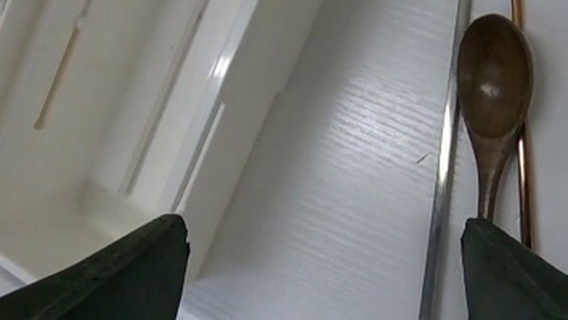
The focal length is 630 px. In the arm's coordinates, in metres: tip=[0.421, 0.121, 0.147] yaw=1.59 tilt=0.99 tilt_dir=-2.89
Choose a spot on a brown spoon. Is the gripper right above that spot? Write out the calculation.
Brown spoon: at (494, 58)
Spot straight below the gripper: (434, 217)
Offset right in the picture ~ 0.028 m
Offset up in the picture ~ 0.063 m
Picture right, in the arm's axes = (cos(yaw), sin(yaw)) = (cos(1.59), sin(1.59)) = (-0.019, 1.000)
Picture up, in the arm's axes = (-sin(yaw), cos(yaw)) = (-1.000, -0.019)
Move = offset right * picture right + offset up * picture up = 0.028 * (-0.019, 1.000) + 0.063 * (-1.000, -0.019) = (-0.064, 0.027) m
Target = tip + move = (0.421, 0.121) + (-0.064, 0.027) = (0.357, 0.148) m
Distance to move = sqrt((-0.064)**2 + 0.027**2) = 0.069 m
Lined up (within 0.02 m)? 0.069 >= 0.02, so no
